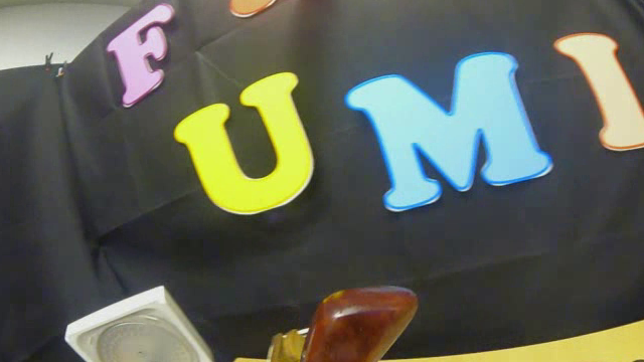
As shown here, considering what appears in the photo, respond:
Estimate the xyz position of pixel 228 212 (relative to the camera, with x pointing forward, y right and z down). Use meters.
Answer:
(0.693, -0.206, 0.074)

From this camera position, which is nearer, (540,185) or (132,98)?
(540,185)

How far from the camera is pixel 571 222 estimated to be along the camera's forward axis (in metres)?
0.466

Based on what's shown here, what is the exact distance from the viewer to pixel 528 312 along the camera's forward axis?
0.515 meters

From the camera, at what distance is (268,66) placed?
2.076ft

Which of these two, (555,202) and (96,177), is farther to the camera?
(96,177)

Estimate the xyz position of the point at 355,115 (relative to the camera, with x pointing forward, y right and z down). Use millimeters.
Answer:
(595, 62, -142)

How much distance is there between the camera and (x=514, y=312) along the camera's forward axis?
0.524 meters

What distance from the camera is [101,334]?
0.375 m

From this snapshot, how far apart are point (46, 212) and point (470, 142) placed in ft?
3.933

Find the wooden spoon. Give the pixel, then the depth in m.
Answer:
(348, 350), 0.078 m

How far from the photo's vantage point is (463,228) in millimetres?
548

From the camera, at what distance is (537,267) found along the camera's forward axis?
50.1 cm

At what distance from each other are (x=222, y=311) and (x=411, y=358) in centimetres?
49.3

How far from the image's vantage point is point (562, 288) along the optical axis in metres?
0.485

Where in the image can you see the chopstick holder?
(284,358)

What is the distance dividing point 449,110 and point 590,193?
1.034 feet

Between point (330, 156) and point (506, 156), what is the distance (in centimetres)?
32.5
